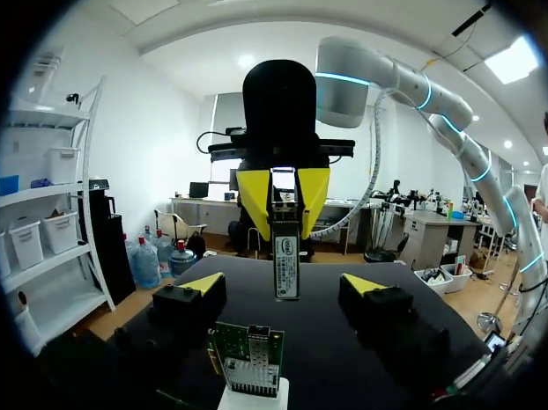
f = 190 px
Can you tell how far the surface at (381, 195) is from the camera, in meters? Answer in JSON. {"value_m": 2.03}
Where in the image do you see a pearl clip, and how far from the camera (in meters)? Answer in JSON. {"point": null, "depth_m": null}
How far back from the lens is the network card located at (248, 355), in meters? Answer in JSON. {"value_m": 0.12}
Determine the distance from the surface at (171, 70) to the surface at (159, 239). Give it in meters. Answer in JSON. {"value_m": 2.21}
